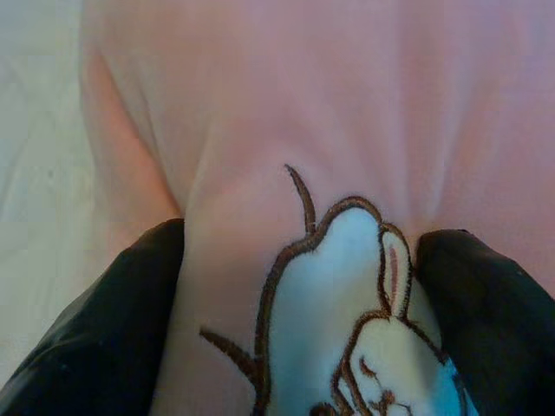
- viewer distance to the spot at pixel (482, 191): 9.7 centimetres
- 3D dist the spot at pixel (61, 191) to the spot at pixel (486, 248): 17.1 centimetres
- closest to lens, the spot at pixel (436, 196) or the spot at pixel (61, 191): the spot at pixel (436, 196)
